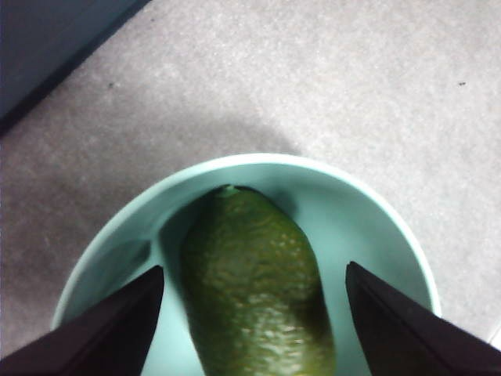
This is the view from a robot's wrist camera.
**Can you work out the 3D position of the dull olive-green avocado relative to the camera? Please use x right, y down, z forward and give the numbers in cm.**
(0.1, 3.9, 10.6)

